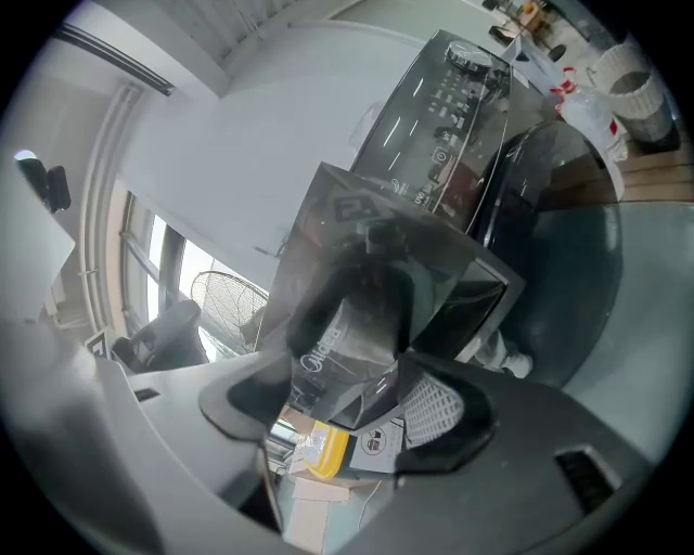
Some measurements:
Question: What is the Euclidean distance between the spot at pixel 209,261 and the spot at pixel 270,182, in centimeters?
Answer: about 109.4 cm

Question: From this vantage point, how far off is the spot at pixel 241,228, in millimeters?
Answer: about 939 mm

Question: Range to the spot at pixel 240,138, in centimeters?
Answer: about 82.9 cm

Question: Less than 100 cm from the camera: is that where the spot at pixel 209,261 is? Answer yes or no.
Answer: no

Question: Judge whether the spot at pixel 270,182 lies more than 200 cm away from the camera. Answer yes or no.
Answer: no

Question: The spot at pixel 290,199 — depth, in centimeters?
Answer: about 89.2 cm

